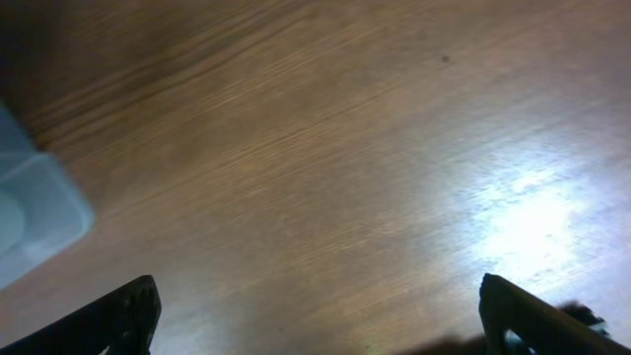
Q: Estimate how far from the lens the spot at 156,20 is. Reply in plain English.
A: Relative to the camera, the spot at 156,20 sits at a depth of 24.6 centimetres.
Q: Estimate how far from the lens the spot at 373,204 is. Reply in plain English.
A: Relative to the camera, the spot at 373,204 sits at a depth of 27.0 centimetres.
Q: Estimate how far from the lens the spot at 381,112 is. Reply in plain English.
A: Relative to the camera, the spot at 381,112 sits at a depth of 25.4 centimetres.
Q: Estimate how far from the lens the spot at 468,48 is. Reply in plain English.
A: Relative to the camera, the spot at 468,48 sits at a depth of 24.2 centimetres.
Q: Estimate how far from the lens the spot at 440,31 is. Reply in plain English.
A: Relative to the camera, the spot at 440,31 sits at a depth of 24.1 centimetres.
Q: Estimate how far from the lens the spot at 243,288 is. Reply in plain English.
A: Relative to the camera, the spot at 243,288 sits at a depth of 29.0 centimetres.
